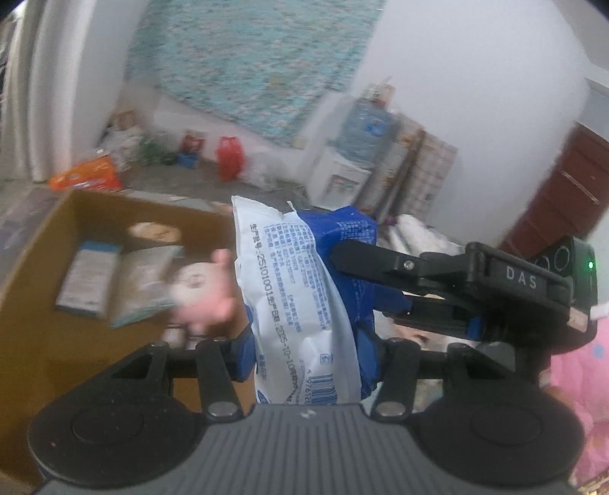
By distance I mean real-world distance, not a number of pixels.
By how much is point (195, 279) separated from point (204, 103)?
1.542 m

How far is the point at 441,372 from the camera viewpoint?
3.31 inches

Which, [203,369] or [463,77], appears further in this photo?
[463,77]

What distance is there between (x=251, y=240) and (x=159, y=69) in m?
1.788

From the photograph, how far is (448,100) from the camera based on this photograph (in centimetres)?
157.3

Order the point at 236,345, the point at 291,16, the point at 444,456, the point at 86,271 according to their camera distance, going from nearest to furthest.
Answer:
the point at 444,456 → the point at 236,345 → the point at 86,271 → the point at 291,16

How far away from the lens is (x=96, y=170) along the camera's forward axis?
1.118 metres

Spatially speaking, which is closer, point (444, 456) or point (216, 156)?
point (444, 456)

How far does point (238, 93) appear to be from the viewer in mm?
1454

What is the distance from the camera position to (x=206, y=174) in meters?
1.618

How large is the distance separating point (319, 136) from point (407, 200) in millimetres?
748

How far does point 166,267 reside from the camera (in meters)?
0.358

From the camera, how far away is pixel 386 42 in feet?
4.362

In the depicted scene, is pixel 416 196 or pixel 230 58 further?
pixel 416 196

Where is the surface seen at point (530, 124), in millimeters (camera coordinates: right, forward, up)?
(1926, 1681, 1174)

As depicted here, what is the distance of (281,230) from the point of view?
0.129 metres

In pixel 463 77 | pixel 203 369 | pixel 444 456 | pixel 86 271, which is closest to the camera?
pixel 444 456

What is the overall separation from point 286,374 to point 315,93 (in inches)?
69.06

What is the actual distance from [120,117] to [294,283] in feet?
5.943

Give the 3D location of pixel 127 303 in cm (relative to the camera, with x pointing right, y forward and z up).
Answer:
(-23.6, 32.7, -5.5)

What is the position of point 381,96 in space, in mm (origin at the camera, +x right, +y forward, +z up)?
(438, 1433, 959)

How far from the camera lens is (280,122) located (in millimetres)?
1606

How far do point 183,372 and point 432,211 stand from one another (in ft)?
7.681
